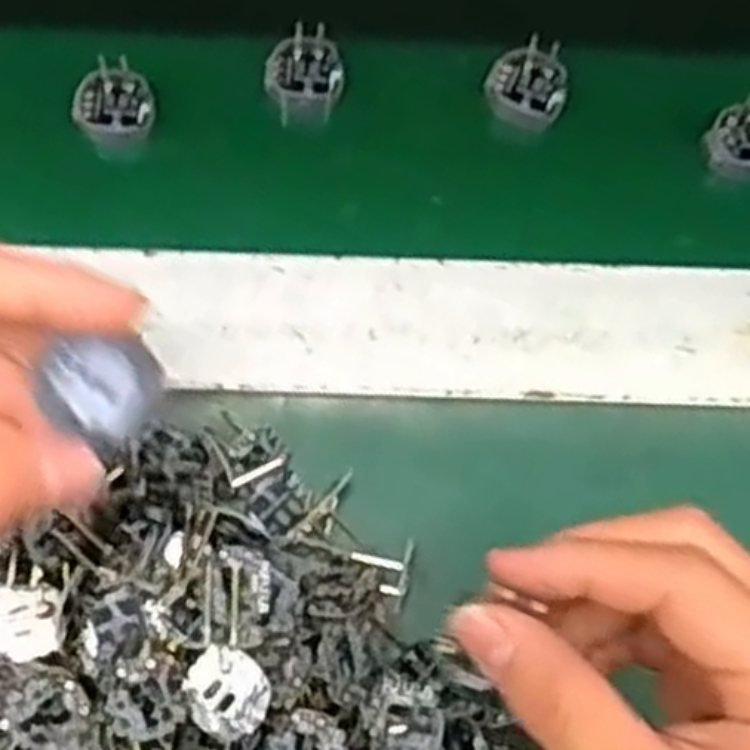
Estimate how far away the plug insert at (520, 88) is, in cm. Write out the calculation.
Opposite edges: (533, 33), (532, 131)
Actual size ≈ 3.7 cm
Apparent size = √((533 - 532)² + (131 - 33)²) = 98 px
Focal length ≈ 1190 px
Depth = focal length · actual size / apparent size = 1190 · 3.7 / 98 = 44.9 cm
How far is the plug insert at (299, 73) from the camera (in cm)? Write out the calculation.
Opposite edges: (300, 21), (300, 122)
Actual size ≈ 3.8 cm
Apparent size = 122 - 21 = 101 px
Depth = focal length · actual size / apparent size = 1190 · 3.8 / 101 = 44.8 cm
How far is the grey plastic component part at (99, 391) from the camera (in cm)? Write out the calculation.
Opposite edges: (34, 390), (163, 390)
Actual size ≈ 3.0 cm
Apparent size = 163 - 34 = 129 px
Depth = focal length · actual size / apparent size = 1190 · 3.0 / 129 = 27.7 cm
